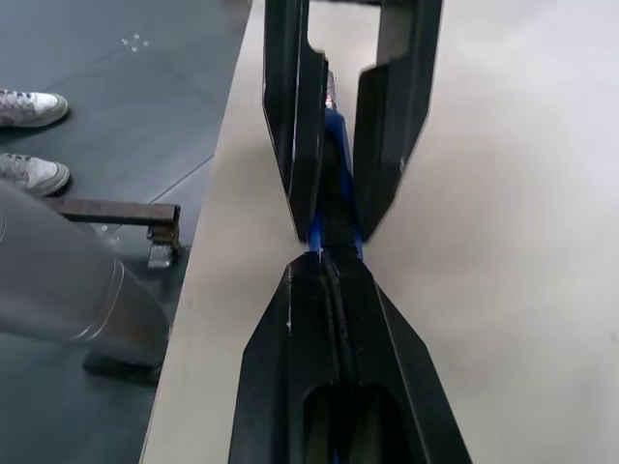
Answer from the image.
### Camera distance of the spot at 406,344, in centimetres?
6.4

### Depth of the spot at 398,133 from the viewer, in centimetres?
9.5

### Distance from the spot at 14,250 to the spot at 406,344, in centimetres?
28.7

